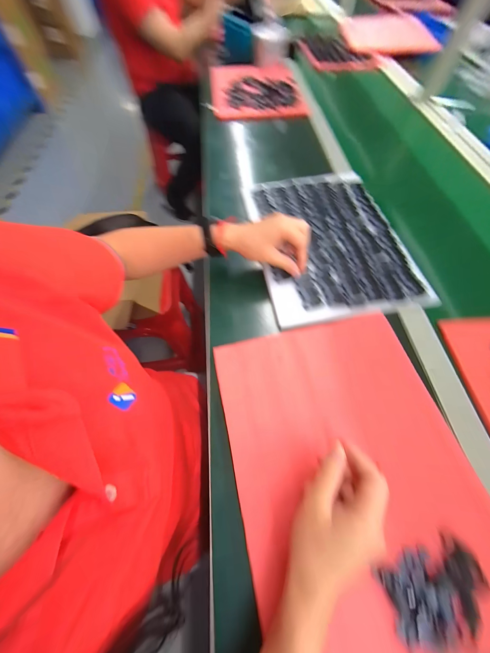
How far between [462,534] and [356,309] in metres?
0.266

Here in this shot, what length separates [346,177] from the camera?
484 mm

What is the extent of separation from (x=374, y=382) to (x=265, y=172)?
51.6 centimetres

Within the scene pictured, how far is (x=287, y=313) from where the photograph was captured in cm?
34.5

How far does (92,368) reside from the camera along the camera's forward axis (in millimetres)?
207

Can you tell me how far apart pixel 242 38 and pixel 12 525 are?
51.90 inches

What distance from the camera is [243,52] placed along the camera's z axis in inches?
32.73

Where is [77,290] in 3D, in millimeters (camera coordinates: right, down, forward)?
(-167, -36, 227)

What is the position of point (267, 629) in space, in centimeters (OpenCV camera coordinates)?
(1.9, 25.5, 19.1)

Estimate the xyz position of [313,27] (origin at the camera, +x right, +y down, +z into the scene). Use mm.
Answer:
(303, -1317, 1001)

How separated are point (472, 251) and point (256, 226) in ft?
3.044

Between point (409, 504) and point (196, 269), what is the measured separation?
92.2 centimetres

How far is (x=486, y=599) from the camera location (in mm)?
202

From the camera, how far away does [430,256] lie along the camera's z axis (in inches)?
35.88

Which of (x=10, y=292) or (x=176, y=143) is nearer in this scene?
(x=10, y=292)

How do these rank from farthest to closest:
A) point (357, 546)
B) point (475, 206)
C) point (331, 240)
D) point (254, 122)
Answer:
point (475, 206)
point (254, 122)
point (331, 240)
point (357, 546)

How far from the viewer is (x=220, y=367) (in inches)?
12.14

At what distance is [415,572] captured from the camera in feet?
0.692

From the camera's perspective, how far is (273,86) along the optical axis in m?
0.693

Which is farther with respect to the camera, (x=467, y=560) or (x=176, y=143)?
(x=176, y=143)

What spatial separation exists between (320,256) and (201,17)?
1161mm

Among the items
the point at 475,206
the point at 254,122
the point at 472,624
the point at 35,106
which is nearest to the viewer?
the point at 472,624

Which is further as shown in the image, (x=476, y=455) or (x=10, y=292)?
(x=476, y=455)
